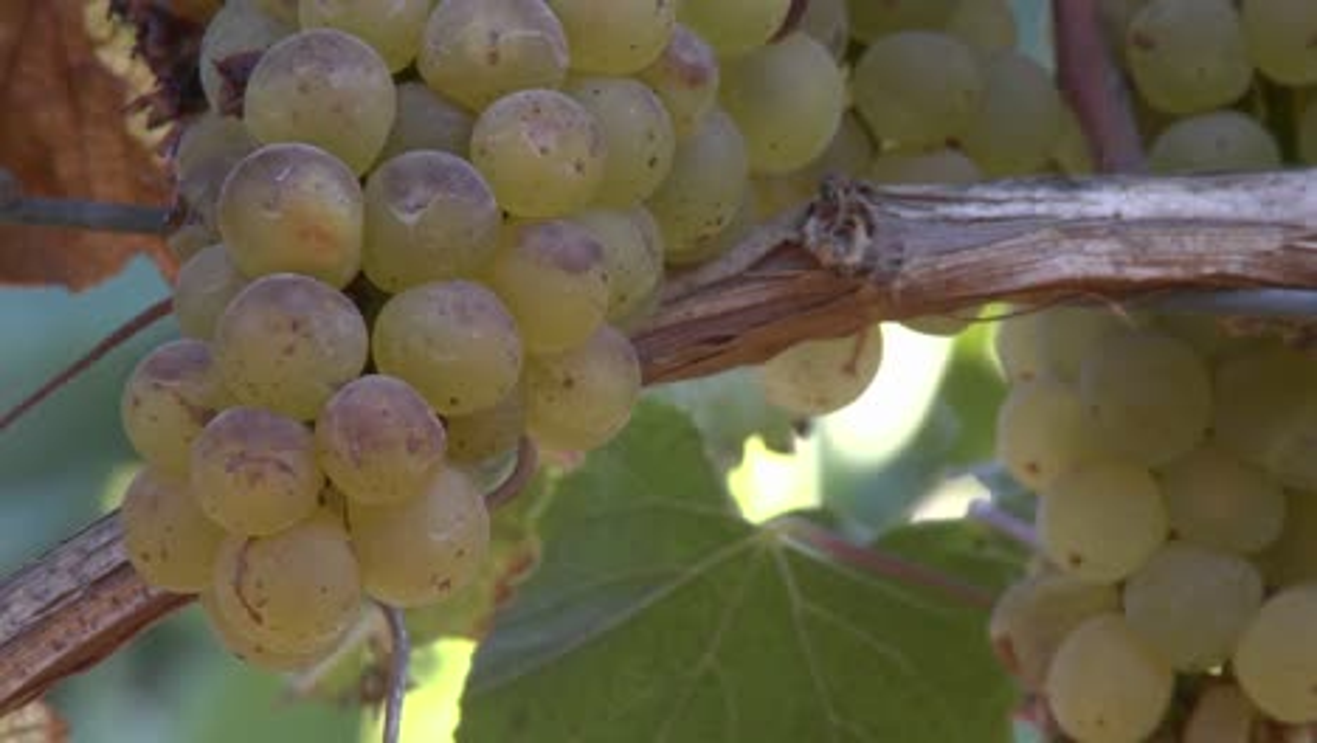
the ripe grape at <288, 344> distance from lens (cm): 34
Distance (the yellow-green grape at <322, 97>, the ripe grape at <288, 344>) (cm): 3
